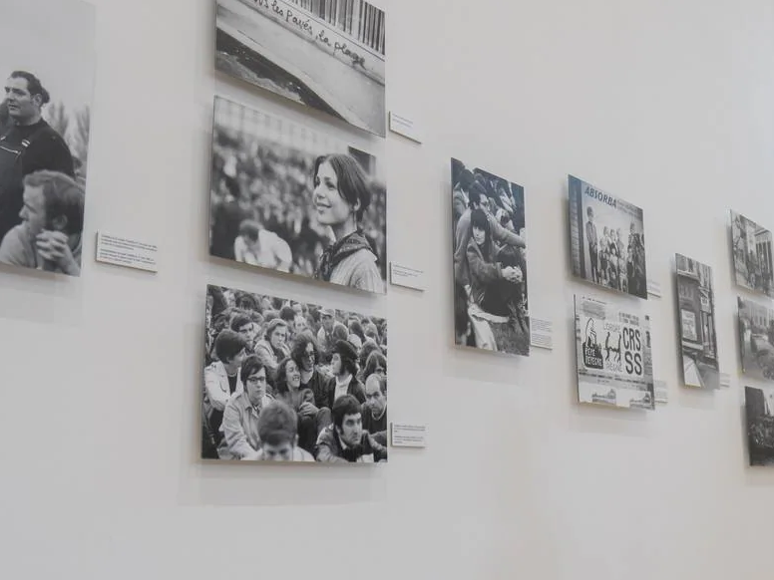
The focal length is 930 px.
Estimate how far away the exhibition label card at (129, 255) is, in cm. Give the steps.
Edges: (95, 246), (157, 259)
True size ~ 12.5 cm
Size in the image = sqrt((157 - 95)**2 + (259 - 246)**2) = 63 px
Distance from the camera = focal length * true size / size in the image = 930 * 12.5 / 63 = 184.5 cm
